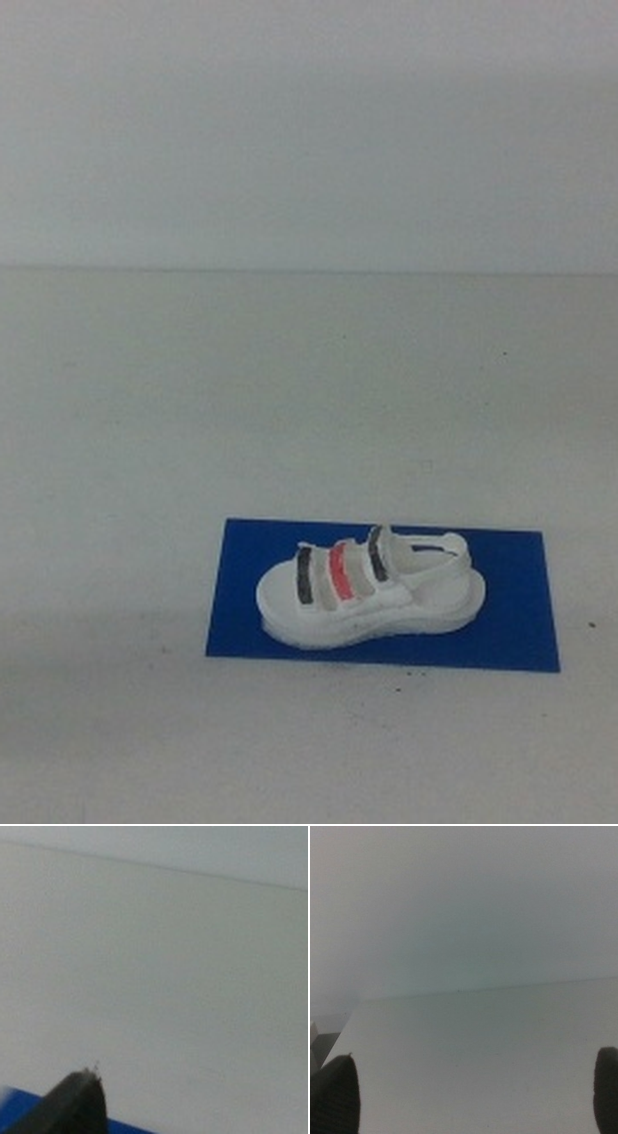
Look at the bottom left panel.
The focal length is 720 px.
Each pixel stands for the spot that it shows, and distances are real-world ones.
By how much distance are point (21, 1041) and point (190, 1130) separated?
144mm

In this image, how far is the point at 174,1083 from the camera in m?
0.504

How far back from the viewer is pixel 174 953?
59.3 centimetres

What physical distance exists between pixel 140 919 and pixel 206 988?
103 mm

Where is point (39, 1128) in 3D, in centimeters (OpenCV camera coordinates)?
(-1.4, 1.9, 9.7)

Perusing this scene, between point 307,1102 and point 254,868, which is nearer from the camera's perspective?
point 307,1102

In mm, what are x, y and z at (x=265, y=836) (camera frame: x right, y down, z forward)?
(96, -125, 621)

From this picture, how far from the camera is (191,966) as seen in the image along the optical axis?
1.897ft

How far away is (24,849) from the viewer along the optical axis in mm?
731

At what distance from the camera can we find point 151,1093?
0.501 m

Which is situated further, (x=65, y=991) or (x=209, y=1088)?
(x=65, y=991)

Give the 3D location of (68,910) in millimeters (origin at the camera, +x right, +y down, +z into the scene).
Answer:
(-74, -61, 649)

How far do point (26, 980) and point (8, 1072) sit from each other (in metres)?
0.089

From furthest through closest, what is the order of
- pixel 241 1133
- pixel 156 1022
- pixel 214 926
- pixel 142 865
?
pixel 142 865
pixel 214 926
pixel 156 1022
pixel 241 1133

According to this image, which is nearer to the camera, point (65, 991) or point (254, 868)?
point (65, 991)

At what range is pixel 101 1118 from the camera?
0.370 feet

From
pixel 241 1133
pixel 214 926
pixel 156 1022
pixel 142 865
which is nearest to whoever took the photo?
pixel 241 1133

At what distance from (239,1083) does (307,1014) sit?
7.9 cm

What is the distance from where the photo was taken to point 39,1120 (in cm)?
10.0

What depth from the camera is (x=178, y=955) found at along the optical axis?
1.937 ft

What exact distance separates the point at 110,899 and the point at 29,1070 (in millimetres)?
191

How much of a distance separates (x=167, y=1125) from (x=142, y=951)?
16.4cm

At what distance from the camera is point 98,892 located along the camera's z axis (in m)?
0.664
